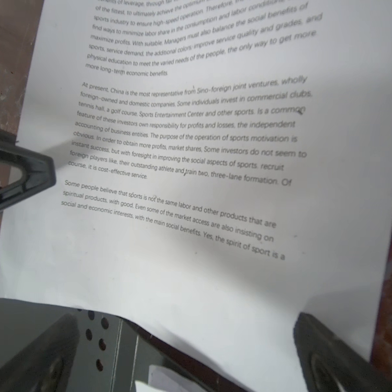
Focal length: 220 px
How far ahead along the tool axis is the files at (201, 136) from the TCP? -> 66 mm
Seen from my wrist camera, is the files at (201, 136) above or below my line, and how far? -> Up: 60 mm
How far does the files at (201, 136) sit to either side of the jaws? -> Right: 12 mm
